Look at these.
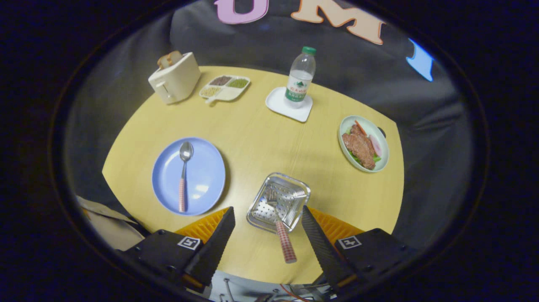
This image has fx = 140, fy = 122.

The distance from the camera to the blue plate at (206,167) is 307 mm.
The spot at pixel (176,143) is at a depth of 304 mm.
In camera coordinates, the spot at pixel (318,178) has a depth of 324 mm.
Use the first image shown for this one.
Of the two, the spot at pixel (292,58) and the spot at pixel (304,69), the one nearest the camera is the spot at pixel (304,69).
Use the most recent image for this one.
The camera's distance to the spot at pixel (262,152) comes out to 344 mm.
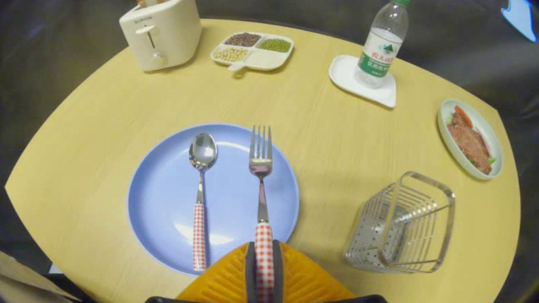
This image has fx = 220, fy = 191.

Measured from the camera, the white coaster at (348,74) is 415 mm away.
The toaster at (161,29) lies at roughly 322 mm from the camera.
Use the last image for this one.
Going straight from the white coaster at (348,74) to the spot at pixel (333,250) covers 377 mm.
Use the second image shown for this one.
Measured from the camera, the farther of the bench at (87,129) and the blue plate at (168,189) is the bench.
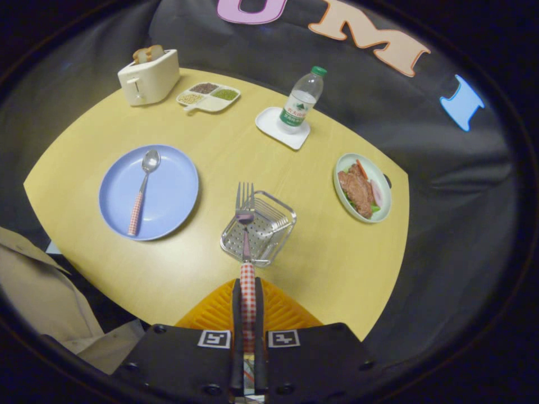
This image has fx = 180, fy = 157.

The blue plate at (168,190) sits 319 mm from the camera.
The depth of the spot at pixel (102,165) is 301 mm.
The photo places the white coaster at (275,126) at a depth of 457 mm.
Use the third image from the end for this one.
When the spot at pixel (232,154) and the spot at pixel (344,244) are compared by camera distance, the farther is the spot at pixel (232,154).
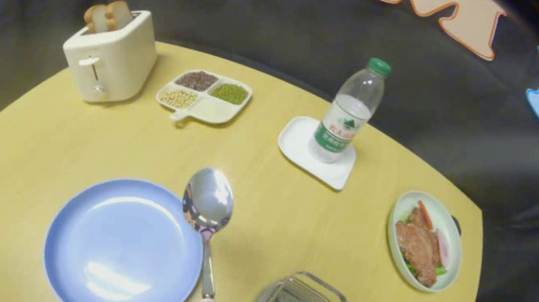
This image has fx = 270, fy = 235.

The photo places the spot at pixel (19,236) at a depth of 248 mm.
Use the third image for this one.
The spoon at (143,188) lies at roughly 300 mm from the camera.
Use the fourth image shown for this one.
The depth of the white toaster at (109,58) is 375 mm.
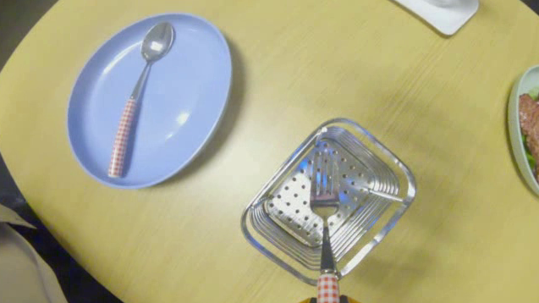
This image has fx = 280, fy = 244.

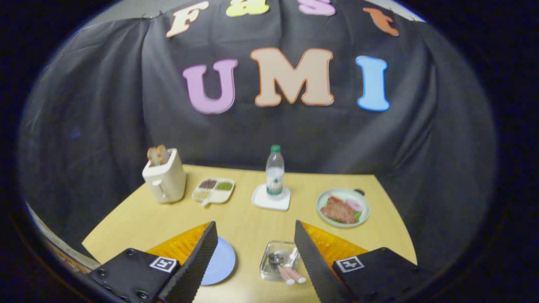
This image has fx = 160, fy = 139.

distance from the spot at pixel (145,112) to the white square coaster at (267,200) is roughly 931 mm
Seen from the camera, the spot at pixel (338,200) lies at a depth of 519 mm.
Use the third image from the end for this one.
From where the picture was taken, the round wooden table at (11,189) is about 293 mm away.
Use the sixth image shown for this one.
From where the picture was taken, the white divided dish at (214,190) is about 625 mm away.
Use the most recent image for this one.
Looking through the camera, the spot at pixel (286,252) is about 349 mm away.
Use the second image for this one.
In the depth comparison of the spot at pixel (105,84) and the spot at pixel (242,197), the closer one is the spot at pixel (242,197).
